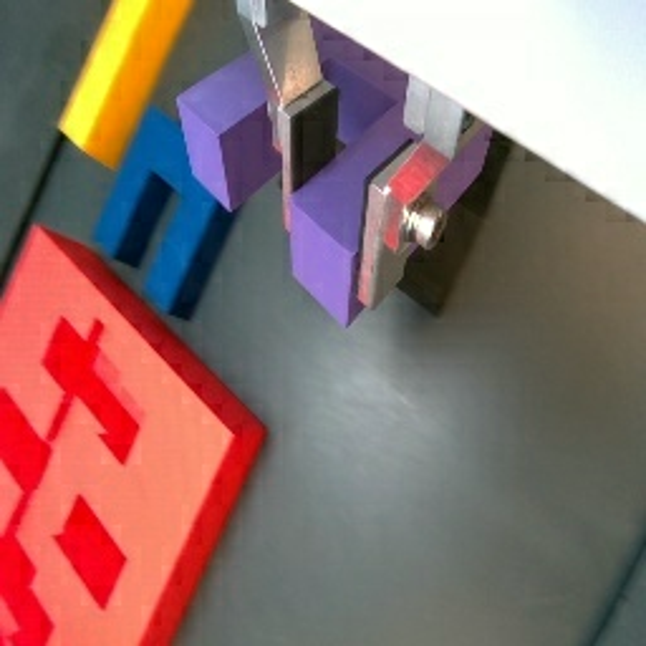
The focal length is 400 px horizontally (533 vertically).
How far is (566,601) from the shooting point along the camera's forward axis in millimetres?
231

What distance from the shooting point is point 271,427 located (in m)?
0.301

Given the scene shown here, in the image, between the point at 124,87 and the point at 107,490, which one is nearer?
the point at 107,490

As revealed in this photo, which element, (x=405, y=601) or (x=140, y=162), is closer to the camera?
(x=405, y=601)

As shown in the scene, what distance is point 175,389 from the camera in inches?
10.57

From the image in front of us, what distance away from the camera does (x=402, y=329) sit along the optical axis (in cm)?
27.8

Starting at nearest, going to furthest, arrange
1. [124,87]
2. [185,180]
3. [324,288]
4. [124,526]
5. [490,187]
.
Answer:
[324,288]
[490,187]
[124,526]
[185,180]
[124,87]

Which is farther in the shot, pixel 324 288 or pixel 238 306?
pixel 238 306

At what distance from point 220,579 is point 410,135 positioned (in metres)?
0.271

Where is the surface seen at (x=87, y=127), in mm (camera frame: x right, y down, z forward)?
(-202, -132, 347)

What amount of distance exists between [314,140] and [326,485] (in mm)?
195

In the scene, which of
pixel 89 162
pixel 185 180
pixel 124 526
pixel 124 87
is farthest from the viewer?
pixel 89 162

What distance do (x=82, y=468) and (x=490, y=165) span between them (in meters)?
0.323

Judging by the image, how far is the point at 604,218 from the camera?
0.805 ft

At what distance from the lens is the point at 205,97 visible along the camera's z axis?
0.579 ft

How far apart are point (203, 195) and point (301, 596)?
0.236 metres

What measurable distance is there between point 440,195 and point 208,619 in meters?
0.284

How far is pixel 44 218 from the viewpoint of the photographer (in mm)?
405

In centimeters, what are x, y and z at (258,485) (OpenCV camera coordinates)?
(-4.3, 9.1, 29.9)

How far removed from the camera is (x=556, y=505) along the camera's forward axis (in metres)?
0.237

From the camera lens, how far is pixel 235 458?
0.883 feet

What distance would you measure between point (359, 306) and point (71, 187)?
373 millimetres

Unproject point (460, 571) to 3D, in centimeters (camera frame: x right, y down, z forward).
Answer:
(9.3, 11.8, 25.0)
